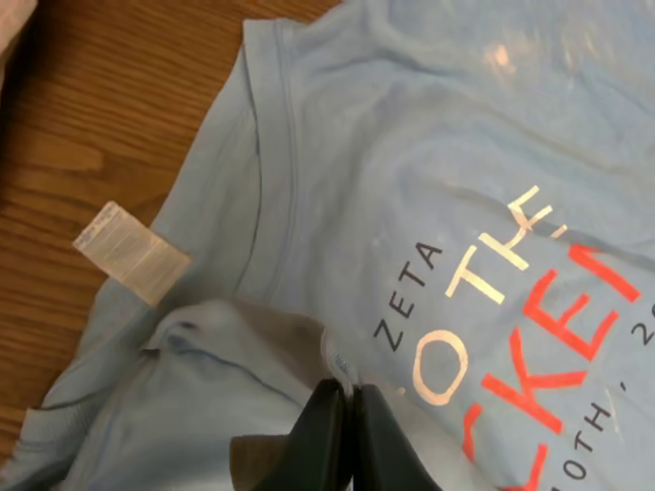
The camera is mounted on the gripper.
Please report the distance between the lens and the white tag located at <131, 254>. Use a full sentence.
The image puts the white tag located at <131, 254> at a depth of 208 mm.

How far is the shirt located at <459, 164> from where the picture was taken? Use a full sentence.
The shirt located at <459, 164> appears at a camera distance of 232 mm.

Kindly provide the distance between the shirt located at <459, 164> and the white tag located at <131, 254>. Use a full sentence.
The distance from the shirt located at <459, 164> to the white tag located at <131, 254> is 168 mm.

hey which is further back, point <556, 441> or point <164, 311>
Use a full sentence.
Comparing point <164, 311> and point <556, 441>, the more distant object is point <556, 441>.

What distance separates the lettering located at <491, 291> from the camera? Use a full sentence.
The lettering located at <491, 291> lies at roughly 233 mm from the camera.

